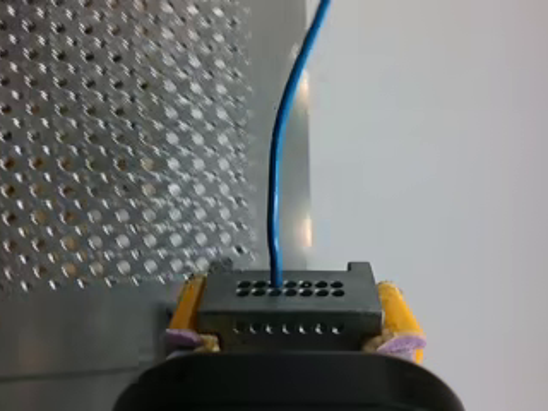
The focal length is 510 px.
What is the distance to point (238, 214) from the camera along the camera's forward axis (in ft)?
1.385

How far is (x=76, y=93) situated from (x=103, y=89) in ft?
0.066

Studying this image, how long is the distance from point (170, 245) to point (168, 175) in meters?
0.056

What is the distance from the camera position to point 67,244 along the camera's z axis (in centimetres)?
39.8

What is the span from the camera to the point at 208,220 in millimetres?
417

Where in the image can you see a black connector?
(288, 317)

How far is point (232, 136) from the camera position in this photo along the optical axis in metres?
0.421

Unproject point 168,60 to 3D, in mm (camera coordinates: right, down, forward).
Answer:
(-83, -114, 413)

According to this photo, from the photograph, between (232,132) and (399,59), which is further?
(399,59)

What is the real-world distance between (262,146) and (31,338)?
9.10 inches

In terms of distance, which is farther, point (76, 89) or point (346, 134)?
point (346, 134)

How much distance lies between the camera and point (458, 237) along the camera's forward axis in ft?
1.562

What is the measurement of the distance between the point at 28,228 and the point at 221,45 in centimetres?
20.6

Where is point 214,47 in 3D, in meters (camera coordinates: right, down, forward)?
(-0.047, -0.127, 0.419)

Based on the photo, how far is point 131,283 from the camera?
40.5 centimetres

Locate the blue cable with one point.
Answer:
(276,161)

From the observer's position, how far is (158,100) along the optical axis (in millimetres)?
411

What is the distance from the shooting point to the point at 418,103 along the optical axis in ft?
1.514
